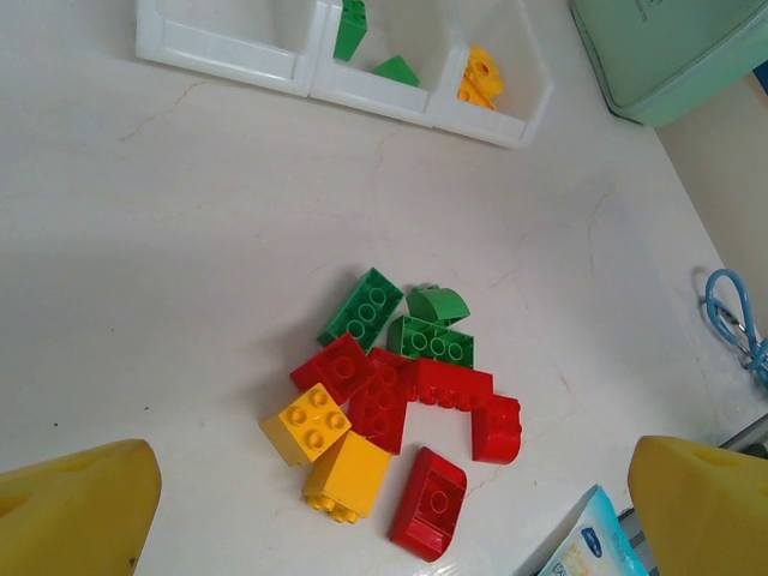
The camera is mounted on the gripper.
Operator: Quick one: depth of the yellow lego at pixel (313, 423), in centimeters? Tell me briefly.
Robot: I'd say 25.5 cm.
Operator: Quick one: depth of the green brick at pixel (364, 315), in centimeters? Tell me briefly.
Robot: I'd say 32.6 cm.
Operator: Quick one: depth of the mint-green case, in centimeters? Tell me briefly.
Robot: I'd say 61.5 cm.
